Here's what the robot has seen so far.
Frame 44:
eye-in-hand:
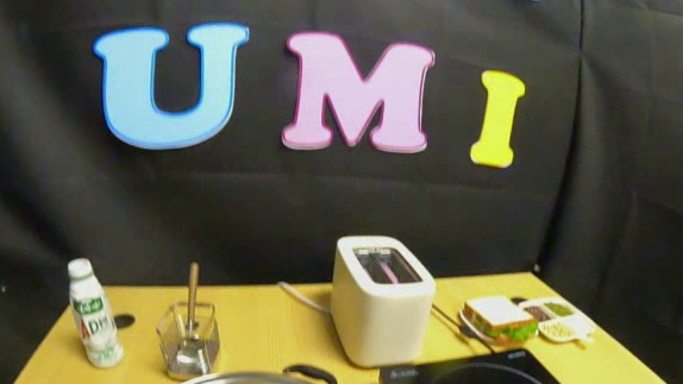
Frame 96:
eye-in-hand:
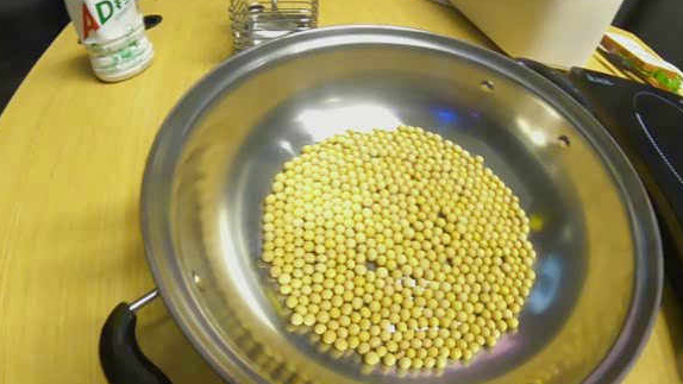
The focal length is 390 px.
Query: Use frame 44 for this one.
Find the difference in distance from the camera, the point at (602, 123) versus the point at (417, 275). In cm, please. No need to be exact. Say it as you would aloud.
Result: Forty-three centimetres
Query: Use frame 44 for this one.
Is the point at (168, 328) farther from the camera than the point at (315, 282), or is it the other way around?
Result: The point at (315, 282)
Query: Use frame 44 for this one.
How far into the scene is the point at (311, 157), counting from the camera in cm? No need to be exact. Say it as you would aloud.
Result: Eighty-nine centimetres
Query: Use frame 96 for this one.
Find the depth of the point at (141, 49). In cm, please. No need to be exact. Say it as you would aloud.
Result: Thirty-one centimetres
